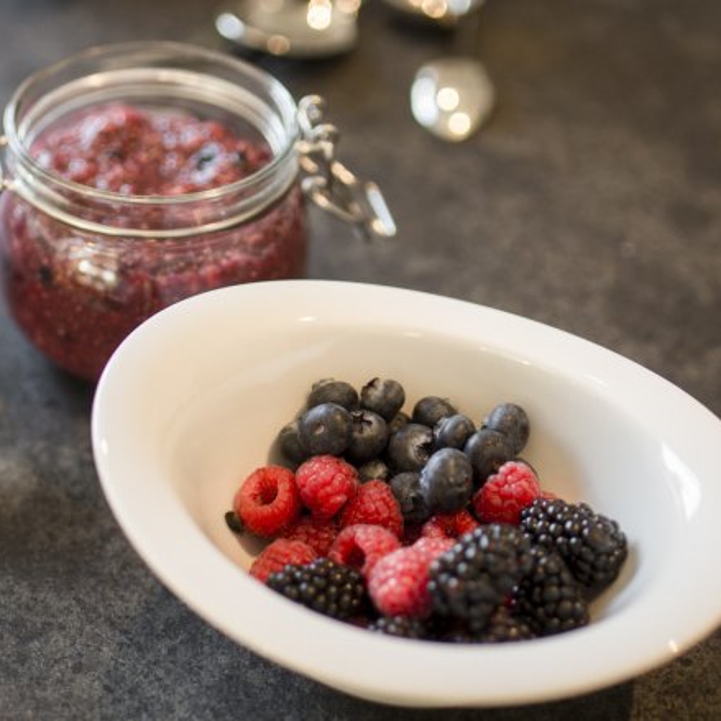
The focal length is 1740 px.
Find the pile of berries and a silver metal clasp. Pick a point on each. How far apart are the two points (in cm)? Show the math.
Pile of berries: at (422, 523), depth ≈ 50.1 cm
Silver metal clasp: at (337, 176), depth ≈ 59.0 cm
Gap in the image plane ≈ 11.1 cm
Depth gap = 59.0 − 50.1 = 8.9 cm
Distance = √(gap in the image plane² + depth gap²) = √(11.1² + 8.9²) = 14.2 cm
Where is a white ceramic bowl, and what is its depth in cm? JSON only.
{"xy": [472, 360], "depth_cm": 50.8}
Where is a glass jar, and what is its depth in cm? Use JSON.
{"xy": [48, 220], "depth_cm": 55.1}
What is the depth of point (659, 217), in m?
0.702
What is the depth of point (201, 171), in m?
0.572
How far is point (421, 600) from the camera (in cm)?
45.3
